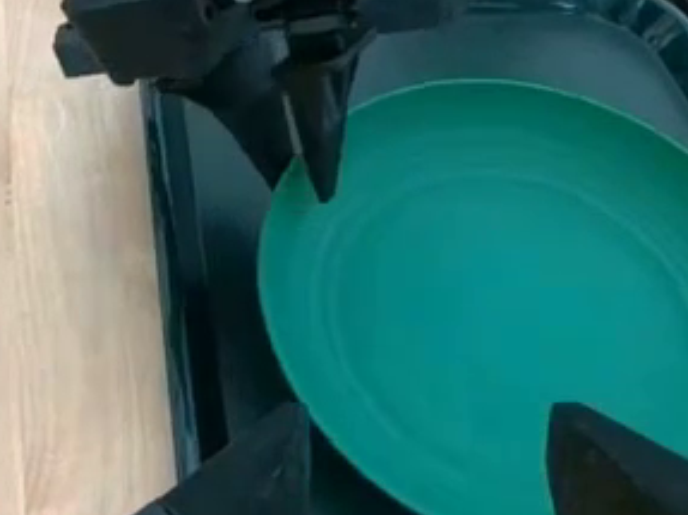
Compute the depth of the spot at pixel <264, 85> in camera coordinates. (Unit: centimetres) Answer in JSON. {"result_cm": 32.6}
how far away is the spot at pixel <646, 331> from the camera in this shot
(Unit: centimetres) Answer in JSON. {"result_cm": 36.2}
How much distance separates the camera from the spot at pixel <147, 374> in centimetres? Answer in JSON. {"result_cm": 32.4}
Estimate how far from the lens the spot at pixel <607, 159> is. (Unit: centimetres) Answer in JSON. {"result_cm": 40.7}
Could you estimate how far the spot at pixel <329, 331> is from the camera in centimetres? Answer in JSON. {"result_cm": 33.3}
